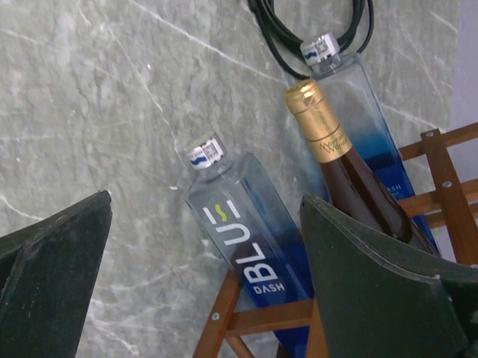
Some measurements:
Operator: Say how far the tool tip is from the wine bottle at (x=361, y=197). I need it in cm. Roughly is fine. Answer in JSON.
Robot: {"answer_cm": 19}
